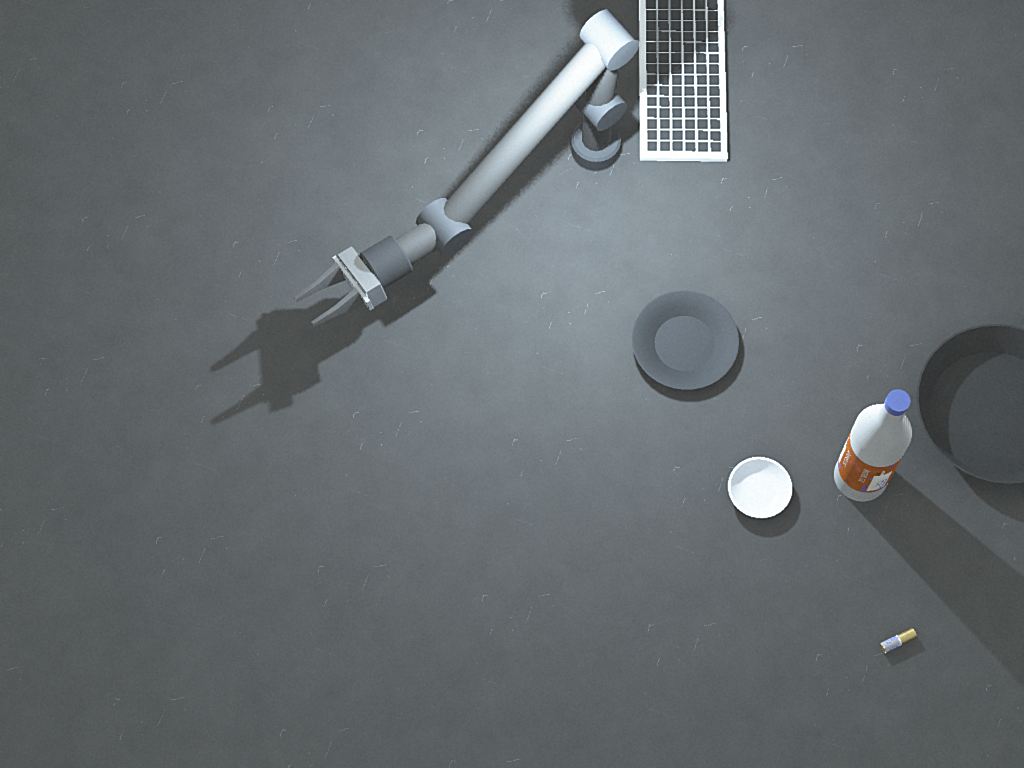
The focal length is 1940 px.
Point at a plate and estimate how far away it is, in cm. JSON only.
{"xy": [685, 340], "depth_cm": 281.5}
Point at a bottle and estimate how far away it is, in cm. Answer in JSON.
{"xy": [874, 448], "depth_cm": 254.7}
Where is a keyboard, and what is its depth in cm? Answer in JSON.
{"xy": [682, 80], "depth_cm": 295.8}
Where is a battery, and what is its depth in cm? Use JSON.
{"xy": [898, 640], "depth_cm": 264.2}
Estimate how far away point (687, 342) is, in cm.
281.4
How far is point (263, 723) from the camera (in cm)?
262.3
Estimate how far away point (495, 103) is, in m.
2.963
